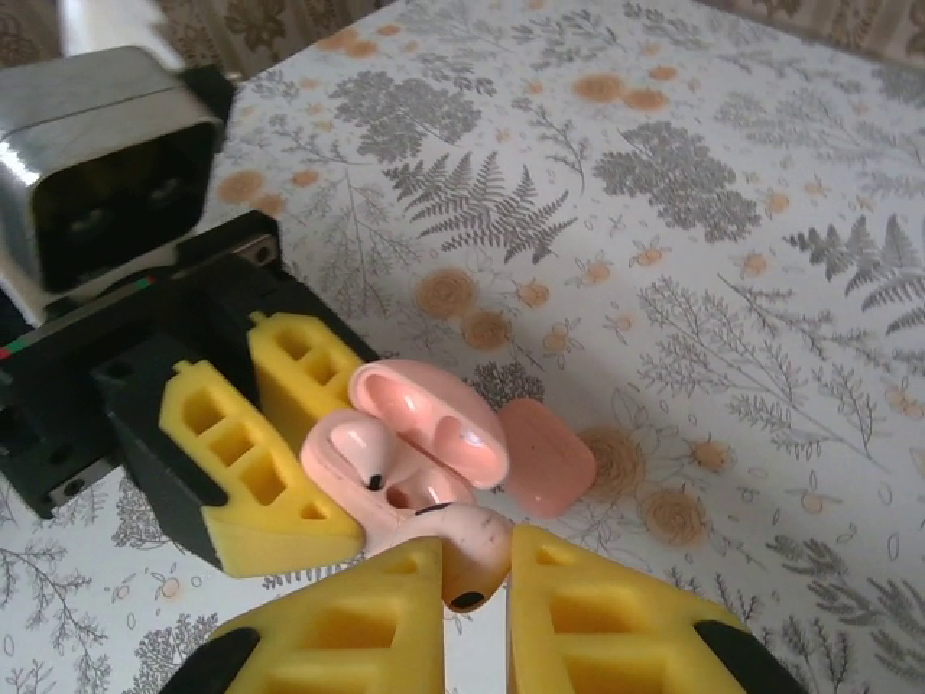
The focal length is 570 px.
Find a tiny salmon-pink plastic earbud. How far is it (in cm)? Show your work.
Position in the image: (367, 444)
Edges: (348, 421), (387, 469)
Apparent size = √((387 − 348)² + (469 − 421)²) = 62 px
Actual size ≈ 1.5 cm
Depth = focal length × actual size / apparent size = 570 × 1.5 / 62 = 13.8 cm
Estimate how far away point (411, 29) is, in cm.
56.1
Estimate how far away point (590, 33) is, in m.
0.512
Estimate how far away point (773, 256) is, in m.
0.347
